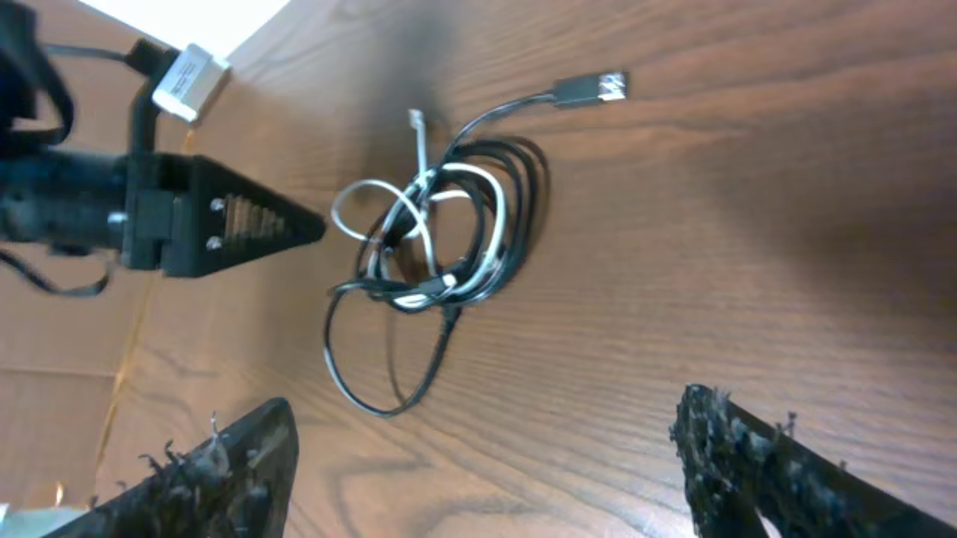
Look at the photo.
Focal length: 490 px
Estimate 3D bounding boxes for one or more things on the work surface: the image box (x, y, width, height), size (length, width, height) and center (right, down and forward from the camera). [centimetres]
- black USB cable: [323, 72, 305, 346], [24.8, 14.2, 3.1], [-2.5, -3.4, 31.4] cm

